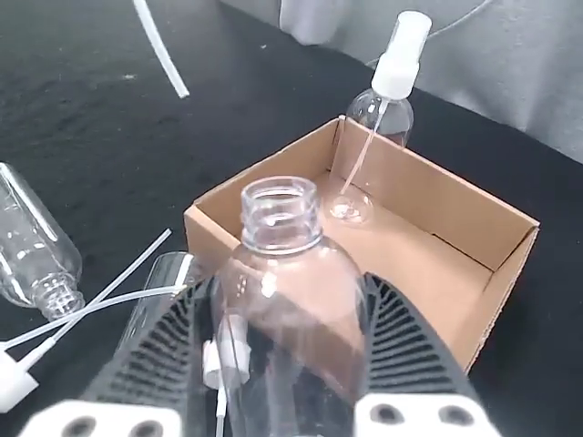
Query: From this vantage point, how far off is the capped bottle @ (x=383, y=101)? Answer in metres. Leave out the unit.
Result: 0.240
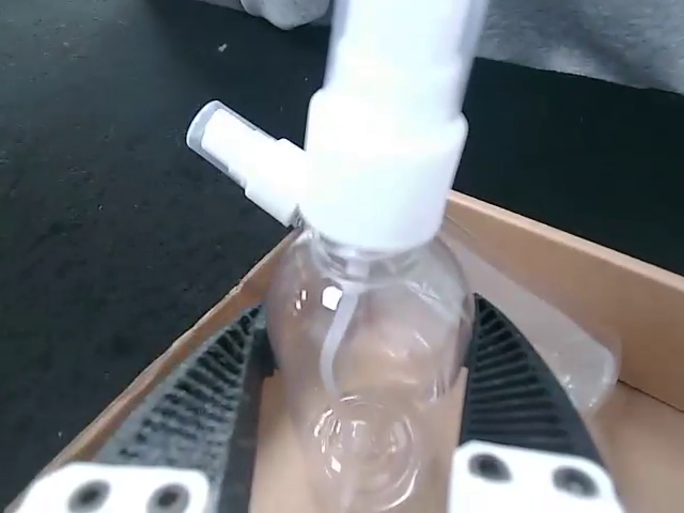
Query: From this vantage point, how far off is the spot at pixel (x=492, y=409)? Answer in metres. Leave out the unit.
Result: 0.091
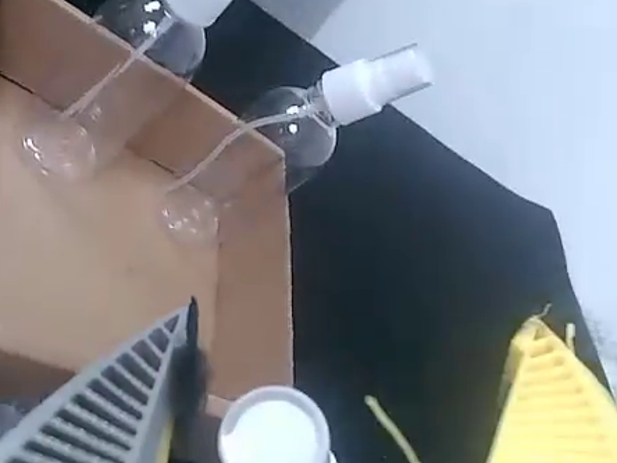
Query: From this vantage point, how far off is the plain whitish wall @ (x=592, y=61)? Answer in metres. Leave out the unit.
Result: 0.806
